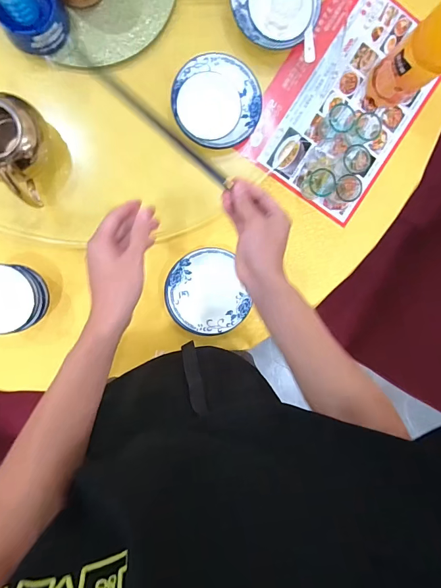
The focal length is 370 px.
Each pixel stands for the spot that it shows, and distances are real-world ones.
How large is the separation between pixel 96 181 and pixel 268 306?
44.4cm

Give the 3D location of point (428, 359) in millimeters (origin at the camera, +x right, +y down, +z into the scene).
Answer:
(499, 157, 883)

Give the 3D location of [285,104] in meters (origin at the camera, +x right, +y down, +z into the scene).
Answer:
(0.128, -0.372, 0.722)

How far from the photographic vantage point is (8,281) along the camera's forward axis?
1.962 feet

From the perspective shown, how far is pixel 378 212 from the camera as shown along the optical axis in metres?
0.76

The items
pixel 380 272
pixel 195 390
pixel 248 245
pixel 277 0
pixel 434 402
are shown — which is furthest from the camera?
pixel 380 272

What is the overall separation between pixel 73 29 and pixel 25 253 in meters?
0.41

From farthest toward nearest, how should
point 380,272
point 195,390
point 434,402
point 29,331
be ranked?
point 380,272, point 434,402, point 29,331, point 195,390

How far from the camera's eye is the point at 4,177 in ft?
1.80

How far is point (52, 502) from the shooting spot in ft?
1.14

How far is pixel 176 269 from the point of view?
2.244 feet

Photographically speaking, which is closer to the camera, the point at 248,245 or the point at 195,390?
the point at 248,245

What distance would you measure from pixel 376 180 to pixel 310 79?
24.1 centimetres

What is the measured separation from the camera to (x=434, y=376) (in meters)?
0.87

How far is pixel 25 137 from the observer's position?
587mm

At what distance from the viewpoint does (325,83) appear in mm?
728

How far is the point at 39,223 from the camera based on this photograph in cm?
69.0

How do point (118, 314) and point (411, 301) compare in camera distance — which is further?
point (411, 301)

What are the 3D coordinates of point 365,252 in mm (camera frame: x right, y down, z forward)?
(302, -86, 767)

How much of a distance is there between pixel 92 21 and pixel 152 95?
0.15m

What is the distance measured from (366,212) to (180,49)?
48.1cm

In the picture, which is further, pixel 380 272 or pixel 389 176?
pixel 380 272

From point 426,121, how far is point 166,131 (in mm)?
593
